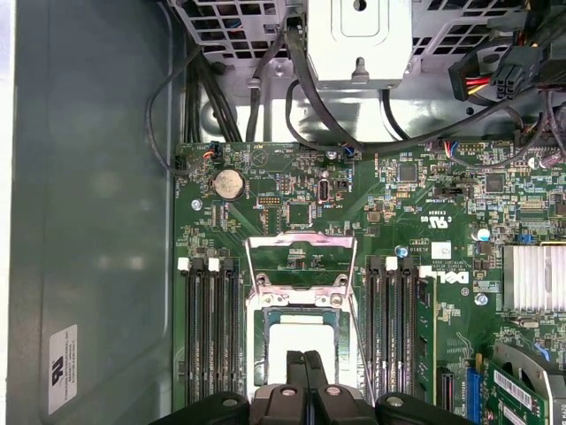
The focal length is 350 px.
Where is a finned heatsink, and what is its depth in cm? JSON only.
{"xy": [532, 277], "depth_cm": 22.2}
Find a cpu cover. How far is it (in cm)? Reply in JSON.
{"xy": [301, 238], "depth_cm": 23.6}
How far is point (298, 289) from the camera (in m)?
0.23
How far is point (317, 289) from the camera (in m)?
0.23
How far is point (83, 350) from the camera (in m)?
0.15
